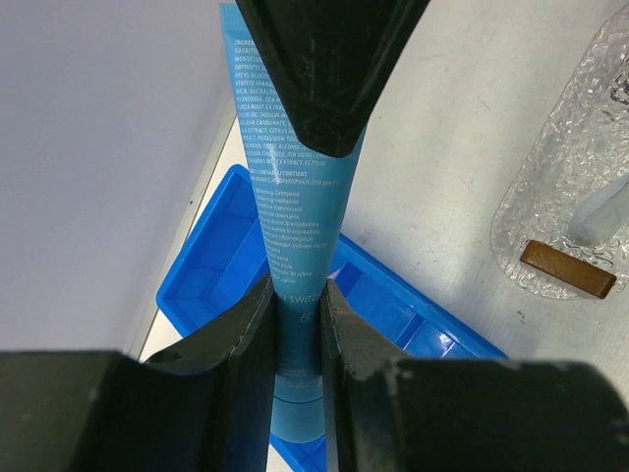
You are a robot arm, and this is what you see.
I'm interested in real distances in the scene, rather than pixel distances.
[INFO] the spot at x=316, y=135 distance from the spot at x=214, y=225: 15.6 in
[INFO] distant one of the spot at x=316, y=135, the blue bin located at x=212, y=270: The blue bin located at x=212, y=270
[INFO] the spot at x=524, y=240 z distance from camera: 14.4 in
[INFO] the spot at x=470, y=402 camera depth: 1.2 in
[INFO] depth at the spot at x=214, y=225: 18.2 in
